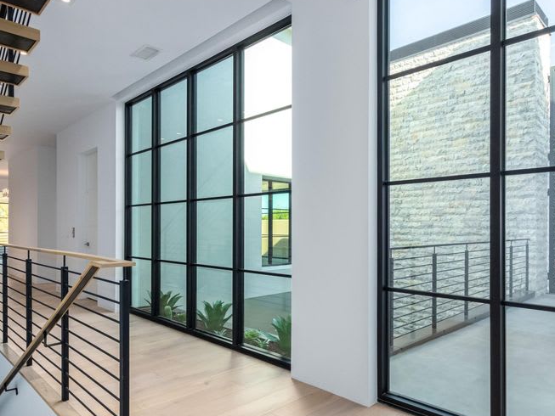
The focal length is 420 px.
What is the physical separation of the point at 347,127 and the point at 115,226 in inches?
150

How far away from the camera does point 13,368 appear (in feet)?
9.89

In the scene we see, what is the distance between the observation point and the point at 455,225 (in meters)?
2.54

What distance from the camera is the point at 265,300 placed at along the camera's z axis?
12.2 feet

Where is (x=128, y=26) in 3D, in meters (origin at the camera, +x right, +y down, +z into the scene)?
(-1.27, -1.54, 3.58)

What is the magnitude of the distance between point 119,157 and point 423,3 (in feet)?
13.8

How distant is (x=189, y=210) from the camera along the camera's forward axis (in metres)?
4.52

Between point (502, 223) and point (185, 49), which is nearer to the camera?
point (502, 223)

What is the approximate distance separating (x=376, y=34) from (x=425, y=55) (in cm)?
36

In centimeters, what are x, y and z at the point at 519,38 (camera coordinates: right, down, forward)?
(127, -89, 232)

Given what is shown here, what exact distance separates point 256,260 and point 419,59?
2076mm

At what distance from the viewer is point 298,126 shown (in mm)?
3168

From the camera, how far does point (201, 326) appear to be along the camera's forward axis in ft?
14.3

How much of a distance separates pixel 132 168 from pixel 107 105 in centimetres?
97

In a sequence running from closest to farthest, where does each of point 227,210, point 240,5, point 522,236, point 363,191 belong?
1. point 522,236
2. point 363,191
3. point 240,5
4. point 227,210

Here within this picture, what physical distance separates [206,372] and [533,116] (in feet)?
9.16

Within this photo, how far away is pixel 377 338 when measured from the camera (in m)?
2.77

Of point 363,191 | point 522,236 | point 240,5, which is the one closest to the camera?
point 522,236

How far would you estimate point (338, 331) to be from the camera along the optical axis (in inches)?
113

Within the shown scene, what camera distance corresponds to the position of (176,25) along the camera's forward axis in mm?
3600

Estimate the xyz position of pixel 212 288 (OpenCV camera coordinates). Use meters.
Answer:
(-0.67, 0.82, 4.23)

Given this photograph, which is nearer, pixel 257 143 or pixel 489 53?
pixel 489 53

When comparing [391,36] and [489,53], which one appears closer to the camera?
[489,53]
